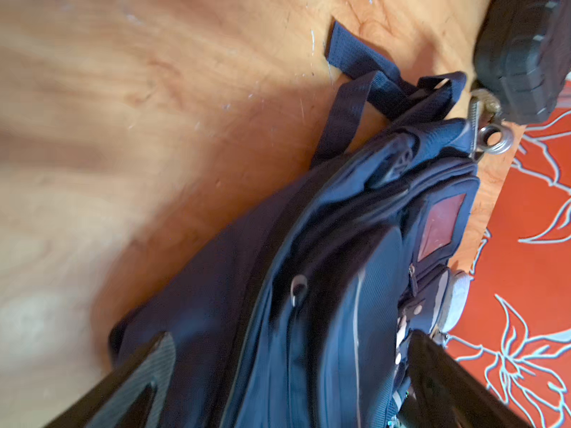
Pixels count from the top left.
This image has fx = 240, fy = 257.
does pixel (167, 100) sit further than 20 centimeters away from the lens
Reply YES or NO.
NO
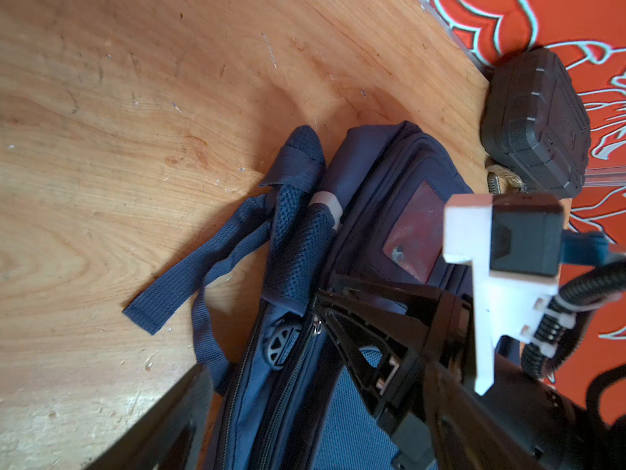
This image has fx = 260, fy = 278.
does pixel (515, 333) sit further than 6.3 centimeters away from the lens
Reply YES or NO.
YES
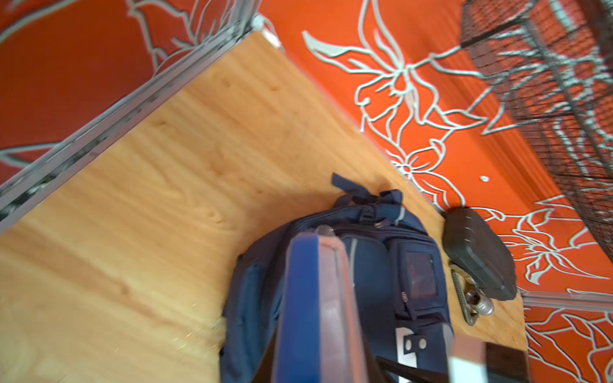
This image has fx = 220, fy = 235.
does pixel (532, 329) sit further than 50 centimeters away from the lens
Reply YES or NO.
YES
